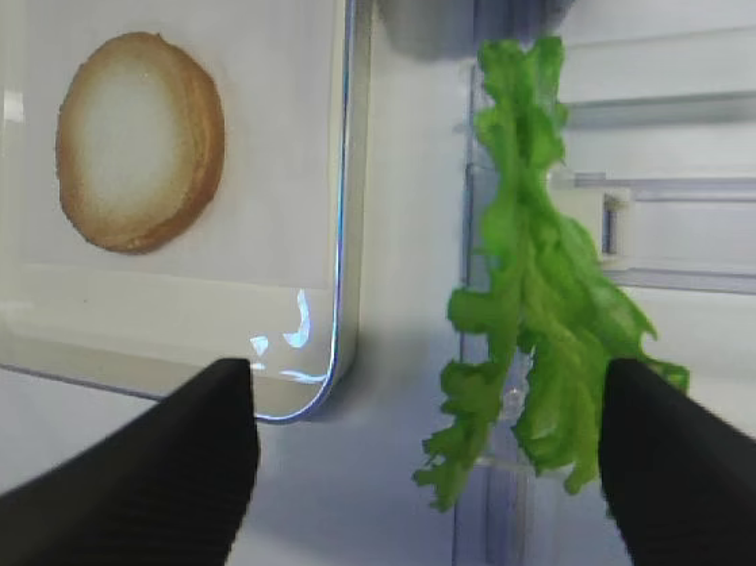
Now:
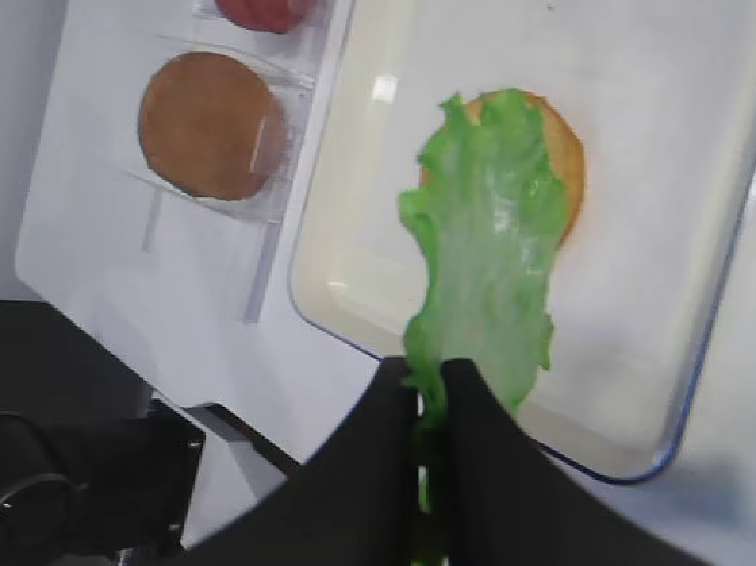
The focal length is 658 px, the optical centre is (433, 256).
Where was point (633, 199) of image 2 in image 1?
[271, 121]
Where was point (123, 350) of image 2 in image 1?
out of view
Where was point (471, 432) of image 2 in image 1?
on the gripper
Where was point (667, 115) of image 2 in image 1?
[280, 26]
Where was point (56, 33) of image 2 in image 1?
out of view
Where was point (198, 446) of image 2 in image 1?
out of view
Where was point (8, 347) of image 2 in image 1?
out of view
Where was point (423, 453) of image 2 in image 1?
on the gripper
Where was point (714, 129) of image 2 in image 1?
[322, 28]
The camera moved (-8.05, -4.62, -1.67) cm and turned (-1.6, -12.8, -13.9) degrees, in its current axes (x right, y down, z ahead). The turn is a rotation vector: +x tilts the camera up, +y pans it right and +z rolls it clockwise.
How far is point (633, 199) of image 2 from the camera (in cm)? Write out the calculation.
In image 1: (271, 121)
Lens distortion: small
With the camera's turn undone = (271, 121) rotated by (1.6, 12.8, 13.9) degrees = (458, 88)
Shift in x = 458 − 633 = -175 px
Pixels from centre = 458 − 433 = 25 px
Depth = (focal length × move right − pixels from centre × move ahead) ÷ shift = (658 × (-8.05) − 25 × (-1.67)) ÷ (-175) = (-5296.9 − (-41.75)) ÷ (-175) = -5255.15 ÷ (-175) = 30.0 cm
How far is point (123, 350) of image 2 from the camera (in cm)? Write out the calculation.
In image 1: out of view, so can't triangulate
Estimated depth ≈ 59.3 cm
